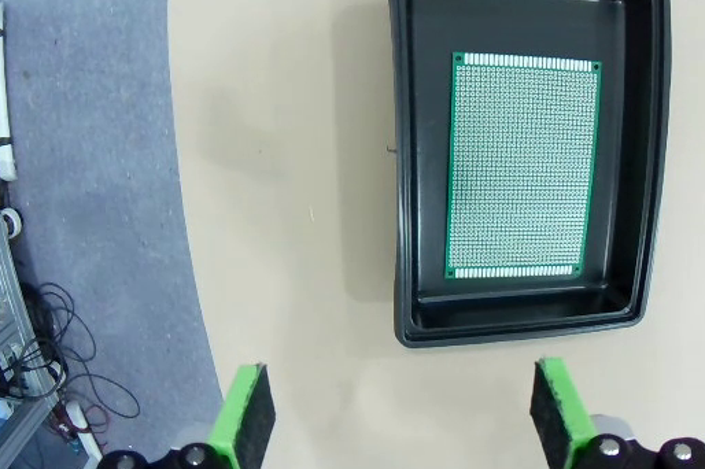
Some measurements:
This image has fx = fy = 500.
[request] Give an estimate of the overall length of the flat BCB. Report lengths in cm. No need to be exact. Tell me briefly.
[reply] My estimate is 12 centimeters.
